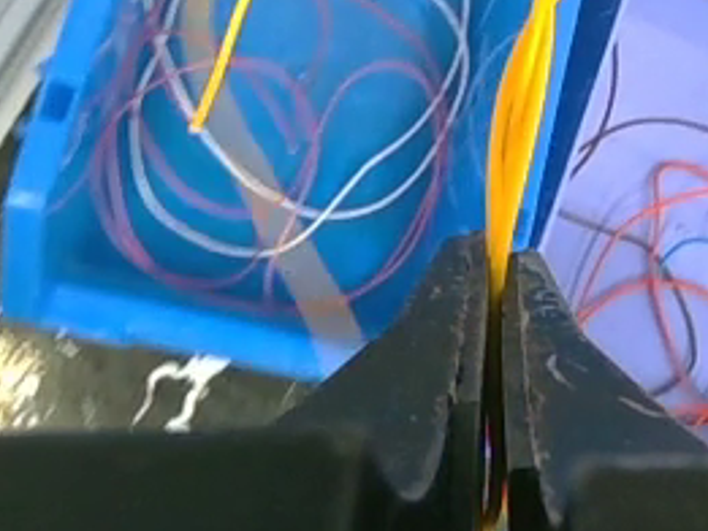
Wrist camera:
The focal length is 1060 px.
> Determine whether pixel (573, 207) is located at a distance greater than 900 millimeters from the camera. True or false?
false
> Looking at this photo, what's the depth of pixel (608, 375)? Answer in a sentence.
I'd estimate 98 millimeters.
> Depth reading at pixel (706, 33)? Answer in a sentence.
I'd estimate 453 millimeters.
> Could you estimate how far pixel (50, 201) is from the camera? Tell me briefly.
Looks like 320 millimeters.
